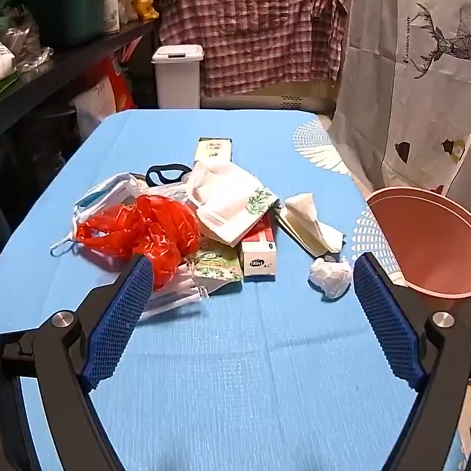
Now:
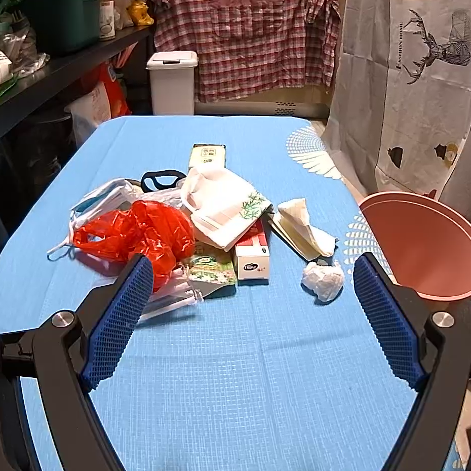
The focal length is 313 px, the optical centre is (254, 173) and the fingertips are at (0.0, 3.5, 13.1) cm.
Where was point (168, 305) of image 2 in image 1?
[173, 301]
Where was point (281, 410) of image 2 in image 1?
[287, 410]
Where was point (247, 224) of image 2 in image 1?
[253, 219]
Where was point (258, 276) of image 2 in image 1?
[264, 272]
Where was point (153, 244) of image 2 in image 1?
[157, 239]
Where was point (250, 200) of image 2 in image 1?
[257, 194]
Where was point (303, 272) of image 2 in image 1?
[310, 268]
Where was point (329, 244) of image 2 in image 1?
[337, 240]
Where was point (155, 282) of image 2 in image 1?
[156, 281]
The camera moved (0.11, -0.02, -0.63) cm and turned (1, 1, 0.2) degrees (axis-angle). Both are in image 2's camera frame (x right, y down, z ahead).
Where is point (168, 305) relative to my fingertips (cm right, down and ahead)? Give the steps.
In image 1: (173, 301)
Lens distortion: too large to triangulate
Depth by eye ≈ 25.6 cm
Right of the camera ≈ -7.7 cm
Down from the camera ≈ 11.8 cm
From the fingertips = (right, down, depth) − fingertips = (-7.7, 11.8, 25.6) − (0.0, 3.5, 13.1) = (-7.7, 8.3, 12.5) cm
Between the fingers? no
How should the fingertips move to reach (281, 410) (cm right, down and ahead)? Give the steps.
In image 1: (287, 410)
Lens distortion: too large to triangulate
Depth by eye ≈ 19.2 cm
Right of the camera ≈ 2.1 cm
Down from the camera ≈ 18.5 cm
From the fingertips = (right, down, depth) − fingertips = (2.1, 18.5, 19.2) − (0.0, 3.5, 13.1) = (2.1, 15.0, 6.1) cm
Between the fingers? no
